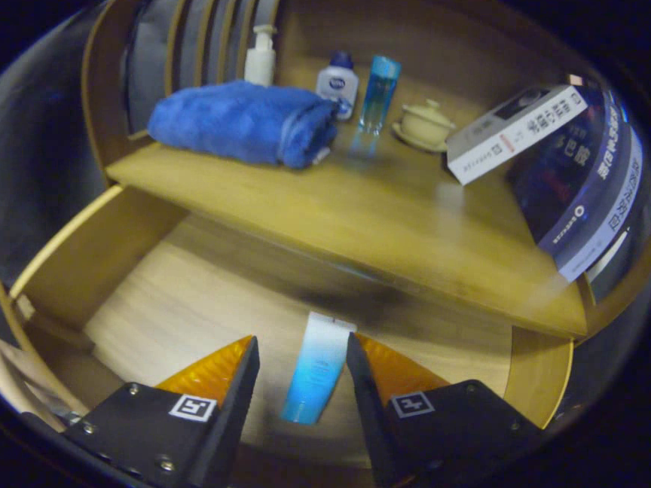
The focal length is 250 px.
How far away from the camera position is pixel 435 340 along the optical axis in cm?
21.6

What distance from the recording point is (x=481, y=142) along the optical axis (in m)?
0.209

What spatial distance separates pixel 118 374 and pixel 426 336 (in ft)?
1.004

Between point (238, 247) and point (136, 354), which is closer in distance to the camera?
point (136, 354)

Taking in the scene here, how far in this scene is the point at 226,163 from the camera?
0.183 m

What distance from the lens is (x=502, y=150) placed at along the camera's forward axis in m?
0.195

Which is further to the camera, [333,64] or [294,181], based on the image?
[333,64]

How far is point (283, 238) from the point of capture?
141mm

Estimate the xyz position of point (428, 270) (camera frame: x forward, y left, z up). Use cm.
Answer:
(14.3, -6.4, -1.9)

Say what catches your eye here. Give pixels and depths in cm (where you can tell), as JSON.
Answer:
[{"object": "small white bottle", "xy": [337, 82], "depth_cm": 27.1}, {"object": "wooden drawer", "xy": [118, 266], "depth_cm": 19.1}, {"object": "pump bottle", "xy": [261, 56]}, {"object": "tall blue bottle", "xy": [378, 93], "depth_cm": 26.4}, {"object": "folded blue towel", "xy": [243, 123], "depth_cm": 15.5}, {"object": "countertop", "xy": [390, 215], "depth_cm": 17.4}]

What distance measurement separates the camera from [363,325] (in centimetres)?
22.0

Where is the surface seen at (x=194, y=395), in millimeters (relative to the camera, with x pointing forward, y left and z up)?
(70, 51, -70)

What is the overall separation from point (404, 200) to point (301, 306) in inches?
5.62

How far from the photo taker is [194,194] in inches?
5.94

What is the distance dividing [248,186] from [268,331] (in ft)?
0.466

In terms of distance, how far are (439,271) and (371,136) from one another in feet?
0.797

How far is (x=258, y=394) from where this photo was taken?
0.162m
